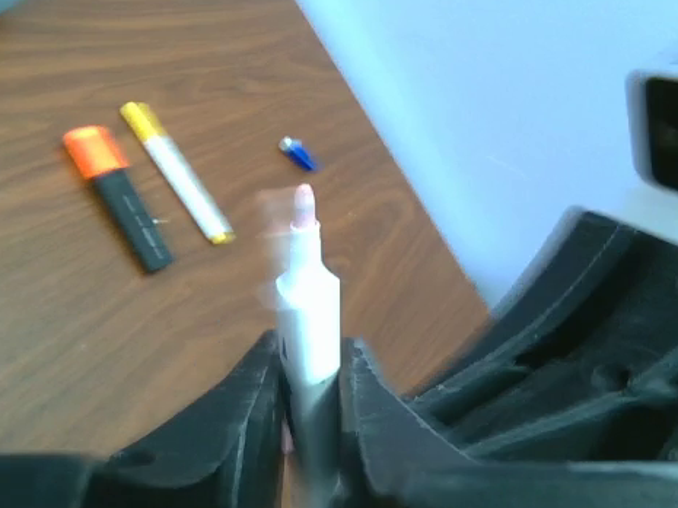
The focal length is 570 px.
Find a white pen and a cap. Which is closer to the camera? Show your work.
White pen: at (159, 146), depth ≈ 42.3 cm
Cap: at (92, 148), depth ≈ 37.1 cm
Depths: 37.1 < 42.3
Closer to the camera: cap
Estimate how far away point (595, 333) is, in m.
0.15
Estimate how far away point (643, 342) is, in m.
0.14
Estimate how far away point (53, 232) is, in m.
0.34
